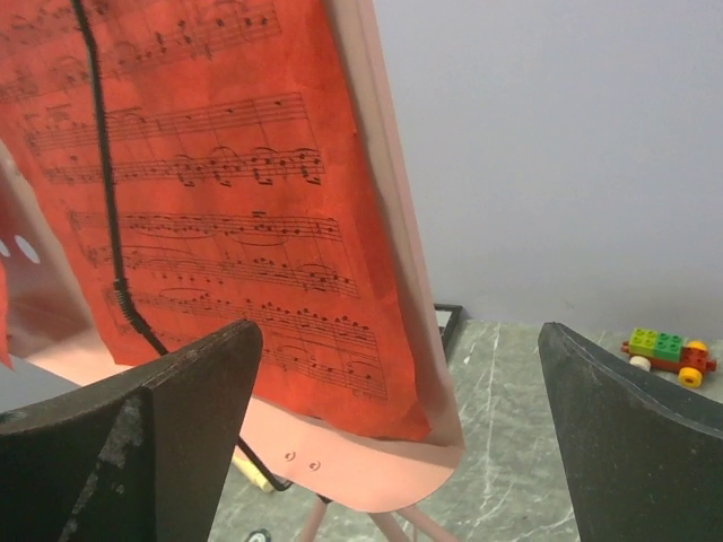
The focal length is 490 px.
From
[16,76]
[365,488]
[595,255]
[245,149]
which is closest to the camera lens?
[245,149]

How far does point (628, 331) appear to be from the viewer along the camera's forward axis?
2.356ft

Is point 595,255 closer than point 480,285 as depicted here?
Yes

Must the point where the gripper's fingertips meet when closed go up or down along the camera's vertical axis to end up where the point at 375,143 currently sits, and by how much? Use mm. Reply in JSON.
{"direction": "up", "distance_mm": 52}

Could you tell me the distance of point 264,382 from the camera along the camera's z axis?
224mm

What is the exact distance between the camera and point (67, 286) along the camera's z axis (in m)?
0.320

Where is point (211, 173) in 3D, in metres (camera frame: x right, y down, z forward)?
(-0.050, -0.033, 0.172)

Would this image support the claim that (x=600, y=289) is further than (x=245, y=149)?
Yes

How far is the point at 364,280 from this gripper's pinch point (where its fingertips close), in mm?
18

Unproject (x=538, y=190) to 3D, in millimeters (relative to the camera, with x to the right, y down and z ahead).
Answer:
(243, -111, 650)

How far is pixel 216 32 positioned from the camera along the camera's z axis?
0.454 ft

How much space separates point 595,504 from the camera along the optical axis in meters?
0.097

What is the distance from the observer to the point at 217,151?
0.165m

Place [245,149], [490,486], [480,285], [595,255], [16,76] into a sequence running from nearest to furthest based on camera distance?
1. [245,149]
2. [16,76]
3. [490,486]
4. [595,255]
5. [480,285]

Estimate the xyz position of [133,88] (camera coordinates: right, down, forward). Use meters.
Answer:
(-0.076, -0.061, 0.173)

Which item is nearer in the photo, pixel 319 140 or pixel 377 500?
pixel 319 140

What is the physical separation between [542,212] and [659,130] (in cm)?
18.5

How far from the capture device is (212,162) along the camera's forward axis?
0.169 m

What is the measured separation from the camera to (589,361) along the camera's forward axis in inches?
4.00

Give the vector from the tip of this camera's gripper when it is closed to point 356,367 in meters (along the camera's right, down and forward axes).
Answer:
(-0.012, 0.017, 0.030)

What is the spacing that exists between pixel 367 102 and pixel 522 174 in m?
0.572

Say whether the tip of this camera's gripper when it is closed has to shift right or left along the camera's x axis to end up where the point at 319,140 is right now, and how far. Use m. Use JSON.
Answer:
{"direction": "left", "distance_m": 0.022}

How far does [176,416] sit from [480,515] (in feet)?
1.971

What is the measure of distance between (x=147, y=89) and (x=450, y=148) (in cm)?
55.6

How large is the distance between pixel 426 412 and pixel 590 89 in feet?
1.655

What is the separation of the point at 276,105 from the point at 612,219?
0.600 meters

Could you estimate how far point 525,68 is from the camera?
559 mm
